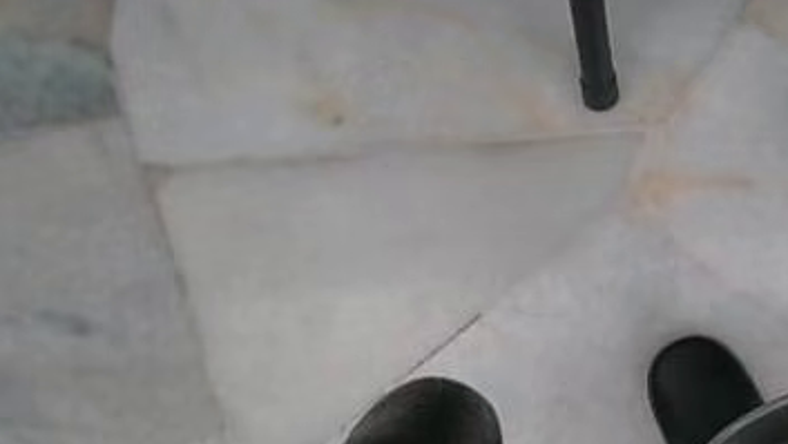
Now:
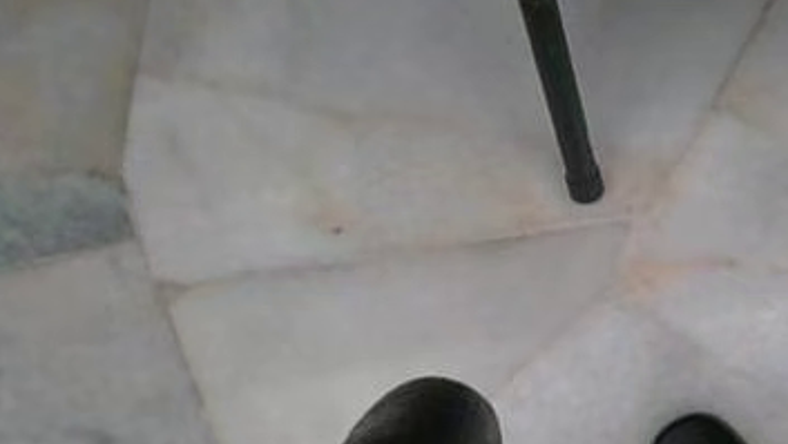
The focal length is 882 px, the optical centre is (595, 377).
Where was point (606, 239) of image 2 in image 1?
[617, 149]
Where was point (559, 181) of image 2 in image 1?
[573, 85]
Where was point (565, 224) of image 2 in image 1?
[576, 130]
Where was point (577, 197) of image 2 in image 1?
[590, 103]
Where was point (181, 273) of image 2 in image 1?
[170, 155]
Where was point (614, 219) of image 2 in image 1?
[627, 129]
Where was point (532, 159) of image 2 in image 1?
[546, 59]
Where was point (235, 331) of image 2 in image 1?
[224, 220]
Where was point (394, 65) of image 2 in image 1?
out of view
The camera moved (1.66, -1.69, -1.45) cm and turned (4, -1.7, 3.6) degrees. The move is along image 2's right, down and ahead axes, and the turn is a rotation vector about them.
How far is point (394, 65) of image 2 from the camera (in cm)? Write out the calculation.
Same point in image 1: out of view, so can't triangulate
Depth by eye ≈ 61.3 cm
